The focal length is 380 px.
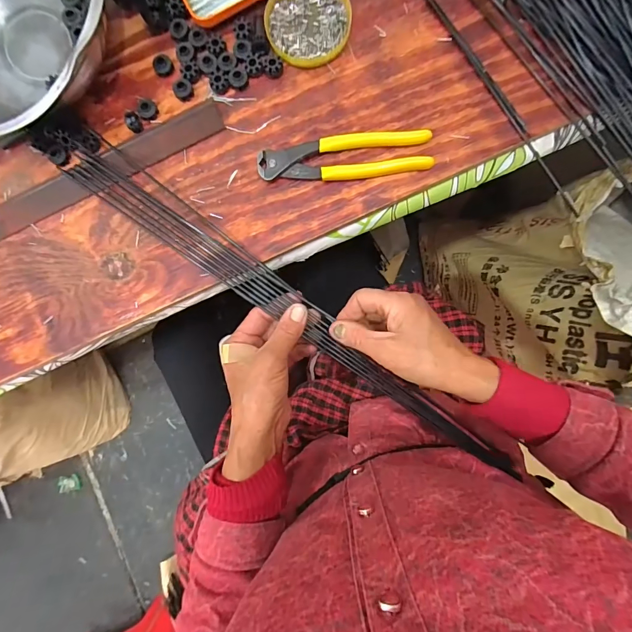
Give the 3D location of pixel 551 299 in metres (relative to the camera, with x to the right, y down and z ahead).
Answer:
(0.396, -0.028, 0.634)

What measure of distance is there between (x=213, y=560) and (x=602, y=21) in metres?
0.602

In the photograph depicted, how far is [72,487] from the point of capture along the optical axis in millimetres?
1181

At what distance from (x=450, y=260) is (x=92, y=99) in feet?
2.572

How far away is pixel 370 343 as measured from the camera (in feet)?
1.076

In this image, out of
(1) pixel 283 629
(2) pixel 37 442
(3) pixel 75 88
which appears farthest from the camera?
(2) pixel 37 442

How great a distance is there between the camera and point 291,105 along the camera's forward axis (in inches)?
14.86

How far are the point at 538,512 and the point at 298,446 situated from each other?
320mm

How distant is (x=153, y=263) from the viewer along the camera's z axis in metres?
0.380

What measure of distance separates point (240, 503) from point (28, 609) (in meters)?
1.489

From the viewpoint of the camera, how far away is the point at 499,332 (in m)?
0.775

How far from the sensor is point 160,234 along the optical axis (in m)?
0.373

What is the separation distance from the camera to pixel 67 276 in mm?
385

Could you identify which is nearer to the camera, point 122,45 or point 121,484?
point 122,45

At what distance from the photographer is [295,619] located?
20.6cm

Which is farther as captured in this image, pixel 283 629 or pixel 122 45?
pixel 122 45

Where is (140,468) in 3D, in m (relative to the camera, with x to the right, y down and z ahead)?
(-0.547, 0.475, 1.175)

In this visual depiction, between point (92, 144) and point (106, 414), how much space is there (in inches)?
36.80

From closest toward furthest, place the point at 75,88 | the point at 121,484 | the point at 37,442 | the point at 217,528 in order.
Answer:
the point at 217,528, the point at 75,88, the point at 37,442, the point at 121,484

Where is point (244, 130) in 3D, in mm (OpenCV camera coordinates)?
(-72, -187, 380)

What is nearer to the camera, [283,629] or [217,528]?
[283,629]

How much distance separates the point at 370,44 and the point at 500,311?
0.570 metres

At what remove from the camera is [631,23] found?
1.162 ft
